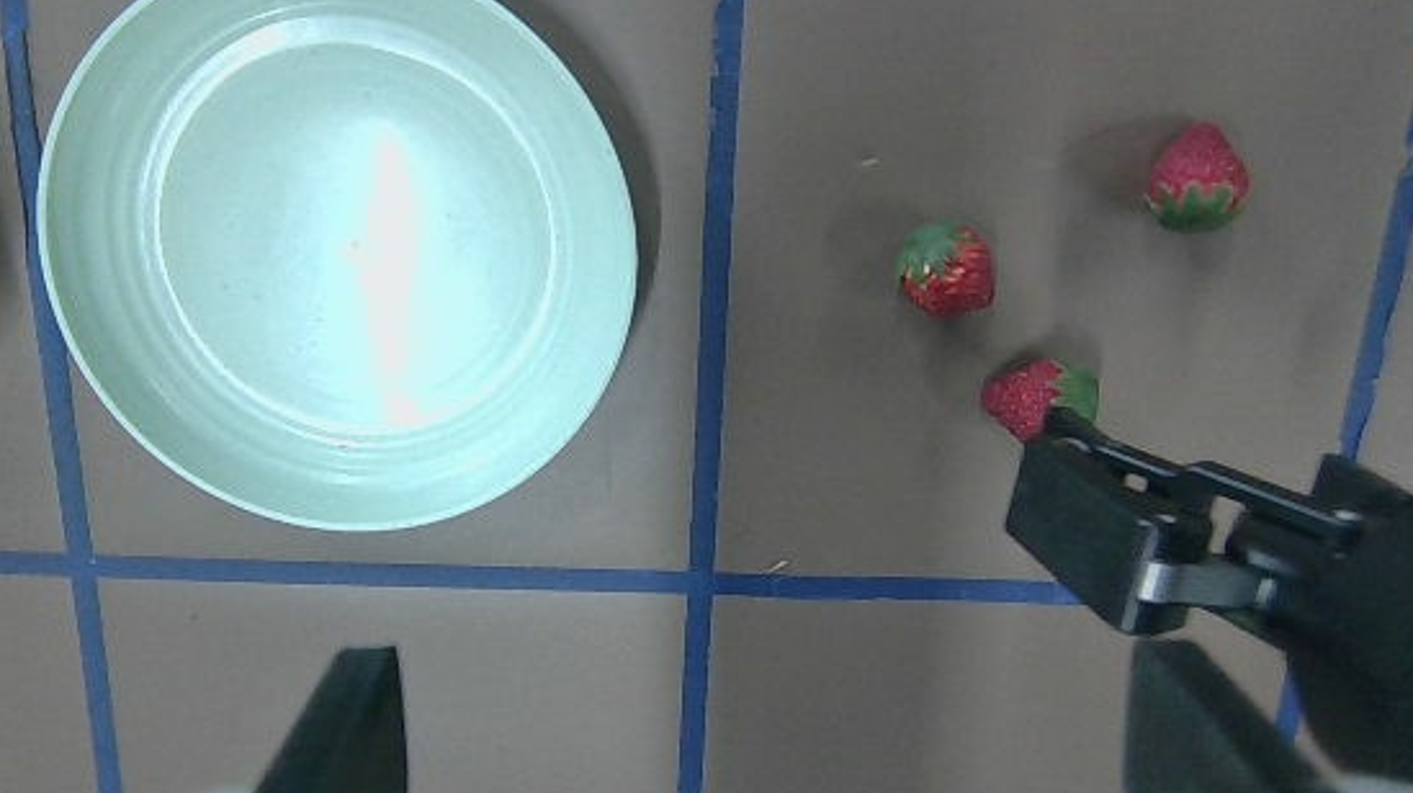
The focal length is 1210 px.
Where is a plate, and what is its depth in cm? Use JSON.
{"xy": [338, 256], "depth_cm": 42.1}
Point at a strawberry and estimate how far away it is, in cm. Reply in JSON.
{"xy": [945, 263], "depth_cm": 40.1}
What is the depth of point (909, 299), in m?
0.43
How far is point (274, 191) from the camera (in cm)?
41.4
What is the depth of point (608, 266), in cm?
40.9
